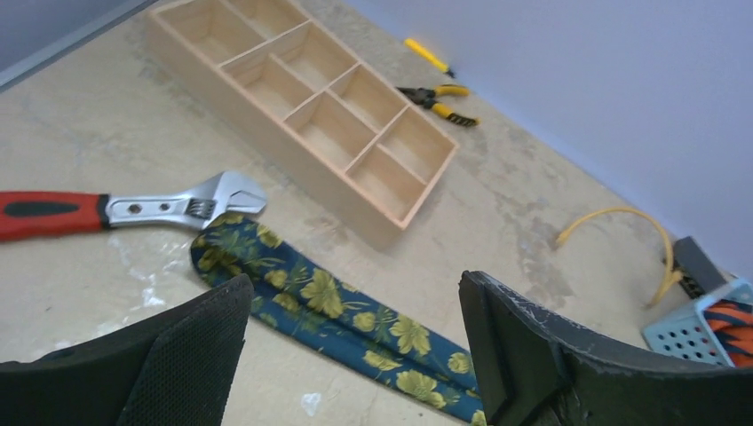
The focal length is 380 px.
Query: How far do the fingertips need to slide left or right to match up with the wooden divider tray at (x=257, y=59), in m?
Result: Something like 0.121 m to the left.
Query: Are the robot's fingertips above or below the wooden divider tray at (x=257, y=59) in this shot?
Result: The robot's fingertips appear below the wooden divider tray at (x=257, y=59) in the shot.
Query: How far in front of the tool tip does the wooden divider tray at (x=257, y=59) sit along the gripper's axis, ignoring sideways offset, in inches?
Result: 12.0 in.
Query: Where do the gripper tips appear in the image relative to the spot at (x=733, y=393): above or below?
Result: In the image, the gripper tips are above the spot at (x=733, y=393).
